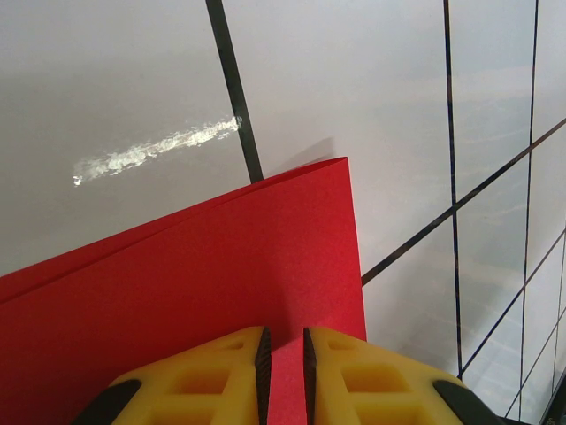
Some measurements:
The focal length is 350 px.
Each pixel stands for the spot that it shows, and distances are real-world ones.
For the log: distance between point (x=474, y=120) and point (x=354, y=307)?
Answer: around 4.2in
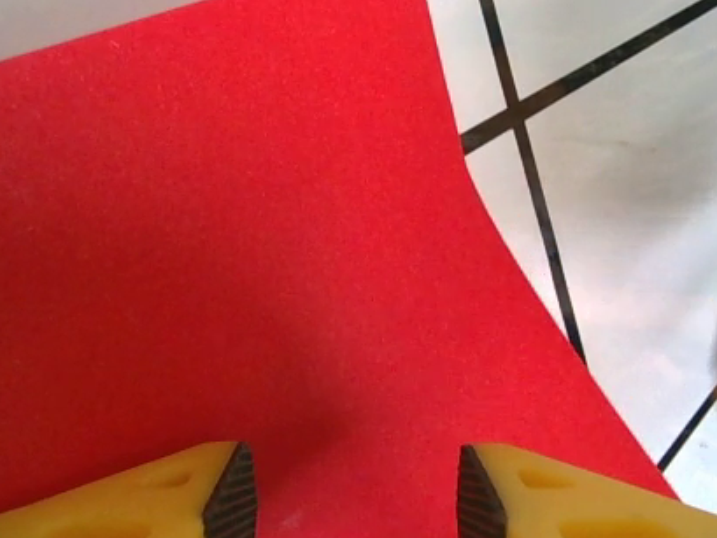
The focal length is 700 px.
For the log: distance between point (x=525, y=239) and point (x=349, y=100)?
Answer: around 2.0in
